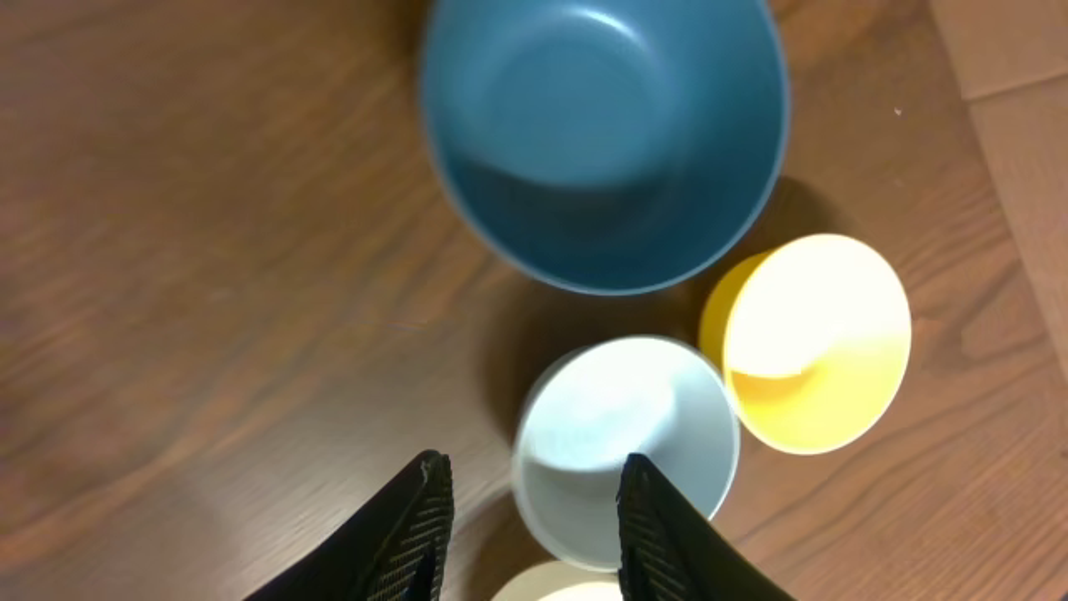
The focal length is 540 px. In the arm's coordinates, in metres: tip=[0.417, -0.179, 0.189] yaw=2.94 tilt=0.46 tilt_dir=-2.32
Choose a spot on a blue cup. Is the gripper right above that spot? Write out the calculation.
Blue cup: at (606, 102)
Going straight down, the gripper lands at: (438, 349)
Gap right in the picture ≈ 0.089 m
Gap up in the picture ≈ 0.134 m
Picture right, in the arm's axes = (cos(yaw), sin(yaw)) = (cos(2.94), sin(2.94)) = (-0.980, 0.200)
Picture up, in the arm's axes = (-sin(yaw), cos(yaw)) = (-0.200, -0.980)
Move = gap right · picture right + gap up · picture up = 0.089 · (-0.980, 0.200) + 0.134 · (-0.200, -0.980) = (-0.114, -0.114) m
Goal = tip + move = (0.417, -0.179) + (-0.114, -0.114) = (0.303, -0.293) m
Distance to move = √((-0.114)² + (-0.114)²) = 0.161 m
Lined up (within 0.02 m)? 0.161 ≥ 0.02, so no
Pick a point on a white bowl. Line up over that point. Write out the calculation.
White bowl: at (628, 398)
Going straight down, the gripper lands at: (438, 349)
Gap right in the picture ≈ 0.107 m
Gap up in the picture ≈ -0.030 m
Picture right, in the arm's axes = (cos(yaw), sin(yaw)) = (cos(2.94), sin(2.94)) = (-0.980, 0.200)
Picture up, in the arm's axes = (-sin(yaw), cos(yaw)) = (-0.200, -0.980)
Move = gap right · picture right + gap up · picture up = 0.107 · (-0.980, 0.200) + (-0.030) · (-0.200, -0.980) = (-0.099, 0.051) m
Goal = tip + move = (0.417, -0.179) + (-0.099, 0.051) = (0.318, -0.128) m
Distance to move = √((-0.099)² + 0.051²) = 0.111 m
Lined up before the move (within 0.02 m)? 0.111 ≥ 0.02, so no
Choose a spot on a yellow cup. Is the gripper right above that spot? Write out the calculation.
Yellow cup: at (806, 323)
Going straight down, the gripper lands at: (438, 349)
Gap right in the picture ≈ 0.224 m
Gap up in the picture ≈ 0.012 m
Picture right, in the arm's axes = (cos(yaw), sin(yaw)) = (cos(2.94), sin(2.94)) = (-0.980, 0.200)
Picture up, in the arm's axes = (-sin(yaw), cos(yaw)) = (-0.200, -0.980)
Move = gap right · picture right + gap up · picture up = 0.224 · (-0.980, 0.200) + 0.012 · (-0.200, -0.980) = (-0.222, 0.033) m
Goal = tip + move = (0.417, -0.179) + (-0.222, 0.033) = (0.195, -0.146) m
Distance to move = √((-0.222)² + 0.033²) = 0.224 m
Lined up (within 0.02 m)? 0.224 ≥ 0.02, so no
